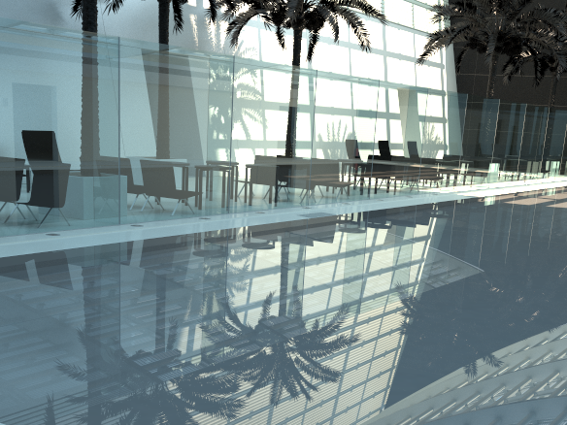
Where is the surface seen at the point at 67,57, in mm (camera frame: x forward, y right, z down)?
(11949, -2876, -2006)

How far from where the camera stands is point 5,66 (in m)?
11.1

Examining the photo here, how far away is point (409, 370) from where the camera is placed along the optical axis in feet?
20.0

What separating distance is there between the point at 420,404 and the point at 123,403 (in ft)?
6.17

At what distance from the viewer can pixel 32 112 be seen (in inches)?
452

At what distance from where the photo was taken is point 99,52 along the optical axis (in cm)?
1245

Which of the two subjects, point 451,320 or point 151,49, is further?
point 151,49

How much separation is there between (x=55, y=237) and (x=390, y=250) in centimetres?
465

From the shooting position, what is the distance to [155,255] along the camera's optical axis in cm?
1065

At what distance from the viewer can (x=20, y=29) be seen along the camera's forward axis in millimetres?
11255

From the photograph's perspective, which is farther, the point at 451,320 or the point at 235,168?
the point at 235,168

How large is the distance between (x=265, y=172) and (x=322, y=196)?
234cm

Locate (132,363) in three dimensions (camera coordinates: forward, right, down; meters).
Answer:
(5.88, -1.06, 1.05)

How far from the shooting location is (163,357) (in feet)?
19.9

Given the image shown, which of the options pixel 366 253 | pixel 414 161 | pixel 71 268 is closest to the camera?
pixel 71 268

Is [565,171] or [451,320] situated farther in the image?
[565,171]

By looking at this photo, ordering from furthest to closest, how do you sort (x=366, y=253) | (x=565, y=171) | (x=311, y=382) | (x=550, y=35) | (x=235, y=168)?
1. (x=565, y=171)
2. (x=550, y=35)
3. (x=235, y=168)
4. (x=366, y=253)
5. (x=311, y=382)

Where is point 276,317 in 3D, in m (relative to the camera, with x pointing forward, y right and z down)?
(7.58, -0.07, 0.93)

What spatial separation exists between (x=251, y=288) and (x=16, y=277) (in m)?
2.41

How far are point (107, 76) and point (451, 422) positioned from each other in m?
8.95

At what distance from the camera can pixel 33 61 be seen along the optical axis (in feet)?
37.6

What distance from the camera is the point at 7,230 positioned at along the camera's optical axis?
1121 centimetres

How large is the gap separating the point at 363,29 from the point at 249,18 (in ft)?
10.8
